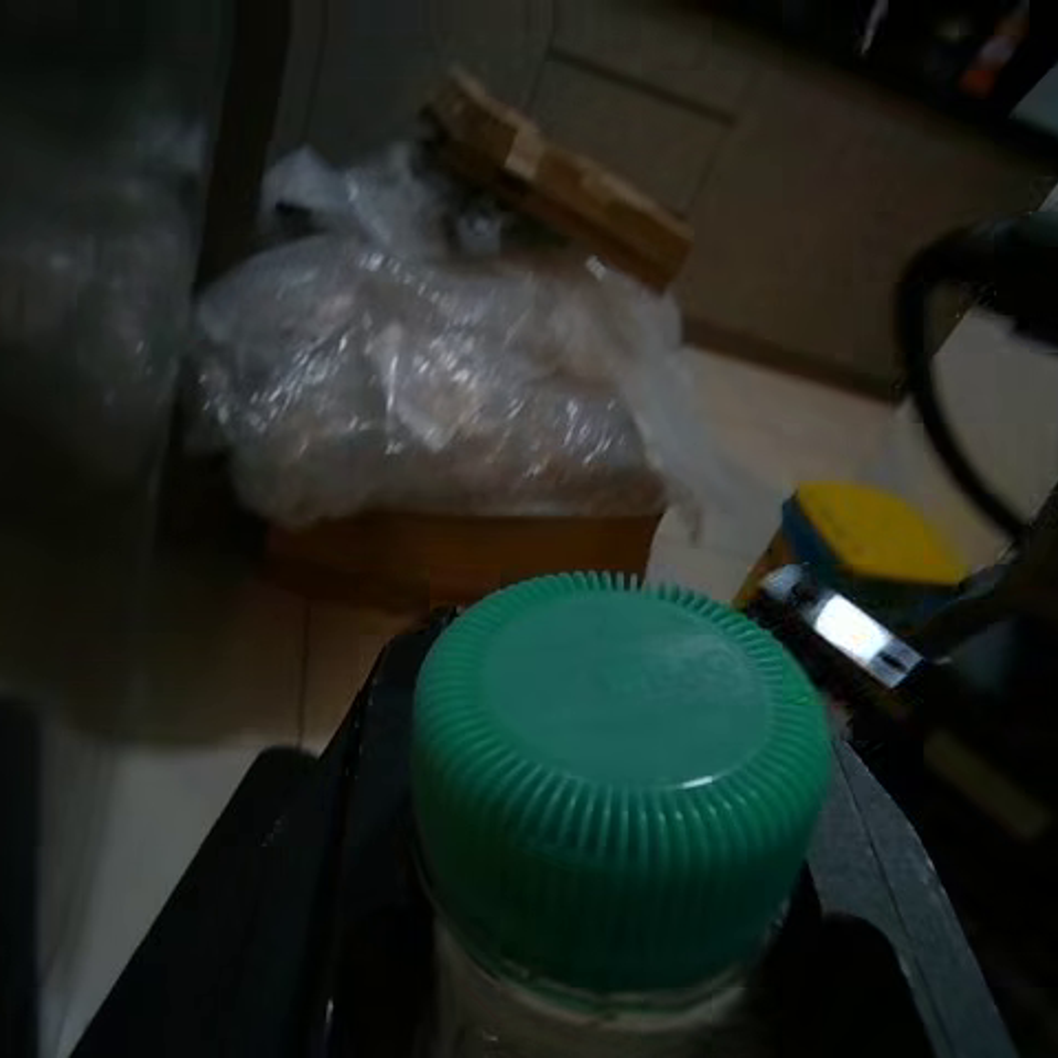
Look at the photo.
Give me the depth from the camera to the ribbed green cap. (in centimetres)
6
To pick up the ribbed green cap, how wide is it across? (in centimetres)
3
